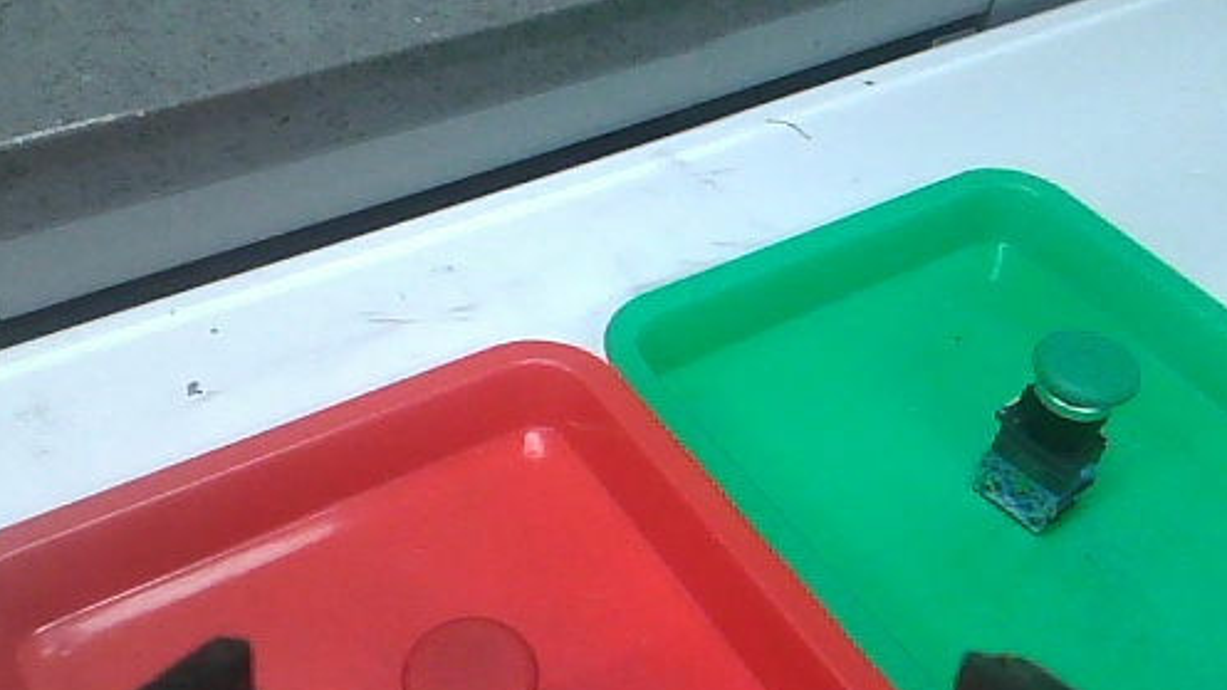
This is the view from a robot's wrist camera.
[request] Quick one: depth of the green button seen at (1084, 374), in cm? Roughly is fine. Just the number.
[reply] 43
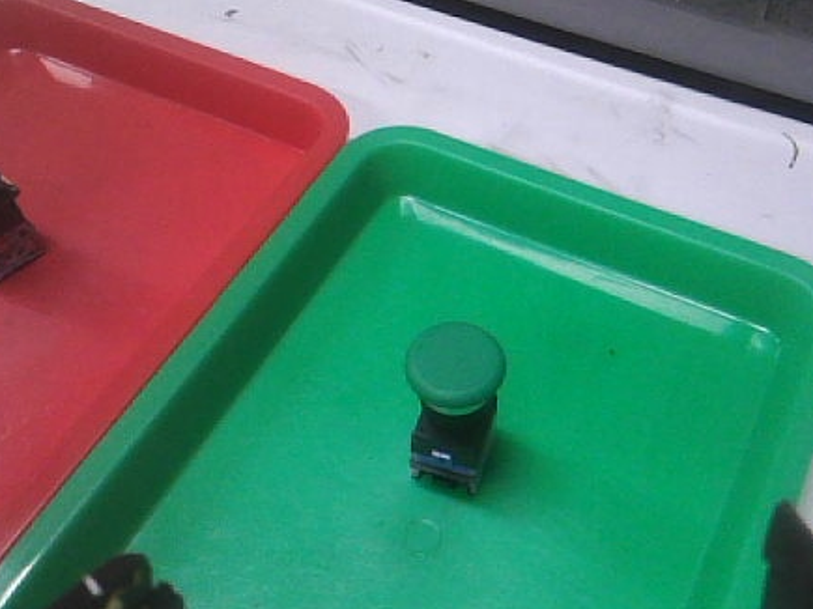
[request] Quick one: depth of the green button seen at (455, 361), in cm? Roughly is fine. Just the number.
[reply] 34
